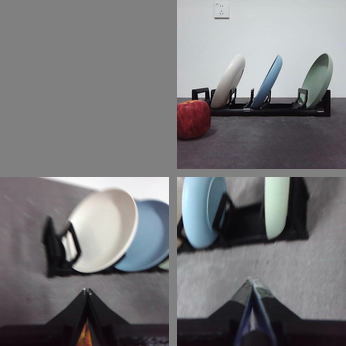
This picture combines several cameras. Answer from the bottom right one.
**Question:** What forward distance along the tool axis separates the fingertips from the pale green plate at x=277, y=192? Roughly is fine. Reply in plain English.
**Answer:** The pale green plate at x=277, y=192: 125 millimetres.

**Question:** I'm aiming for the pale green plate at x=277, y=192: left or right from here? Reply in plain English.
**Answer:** Hmm, right.

